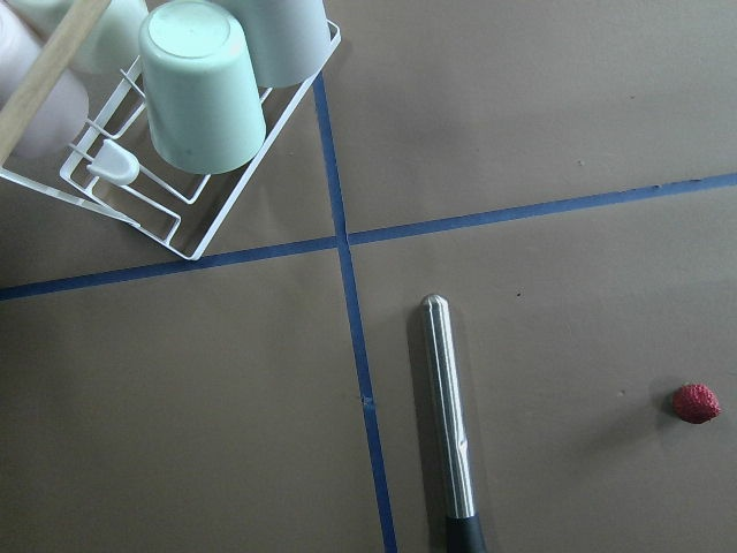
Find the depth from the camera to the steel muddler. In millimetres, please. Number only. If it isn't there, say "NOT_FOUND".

415

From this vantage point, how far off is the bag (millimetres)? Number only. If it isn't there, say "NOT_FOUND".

NOT_FOUND

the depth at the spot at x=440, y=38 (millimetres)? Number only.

448

